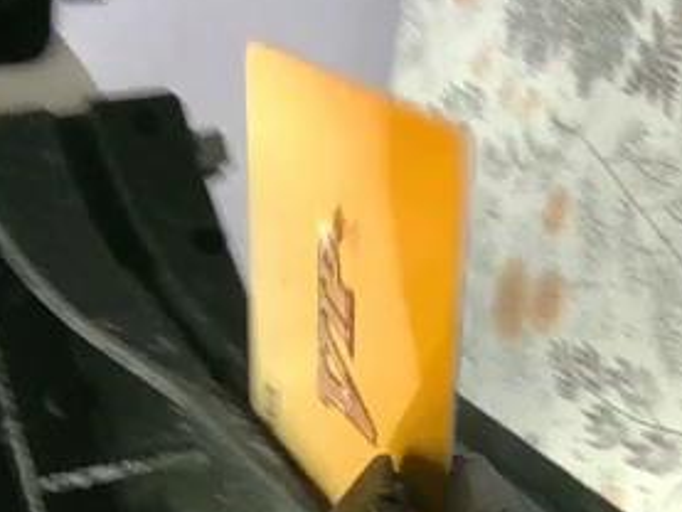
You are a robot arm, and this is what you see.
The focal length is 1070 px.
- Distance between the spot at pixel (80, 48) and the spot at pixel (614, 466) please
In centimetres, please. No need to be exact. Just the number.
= 53
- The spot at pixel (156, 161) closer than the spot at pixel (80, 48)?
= yes
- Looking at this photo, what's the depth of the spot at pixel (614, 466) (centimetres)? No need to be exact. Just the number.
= 38
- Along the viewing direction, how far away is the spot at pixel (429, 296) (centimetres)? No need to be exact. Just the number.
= 13
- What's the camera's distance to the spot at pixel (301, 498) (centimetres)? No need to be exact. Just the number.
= 17
